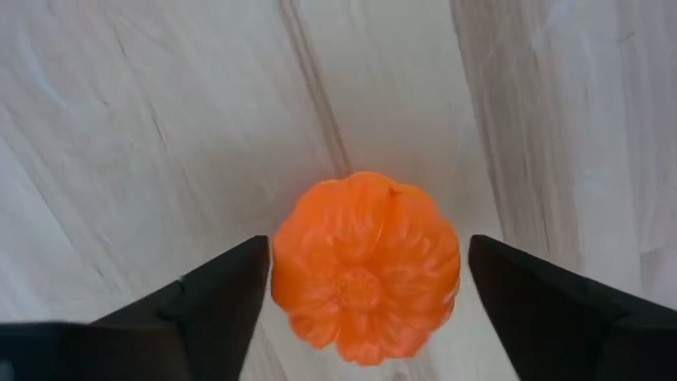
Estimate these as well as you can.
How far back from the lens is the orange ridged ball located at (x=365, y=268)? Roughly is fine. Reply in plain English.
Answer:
Estimated at 80 millimeters.
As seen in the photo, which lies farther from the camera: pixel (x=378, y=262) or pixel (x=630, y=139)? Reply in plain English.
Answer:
Pixel (x=630, y=139) is further away.
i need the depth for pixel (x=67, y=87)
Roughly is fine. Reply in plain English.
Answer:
99 millimeters.
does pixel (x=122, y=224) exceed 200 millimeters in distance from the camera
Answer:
no
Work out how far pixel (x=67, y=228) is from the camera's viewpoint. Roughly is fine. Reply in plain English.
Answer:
The camera is 111 millimeters from pixel (x=67, y=228).
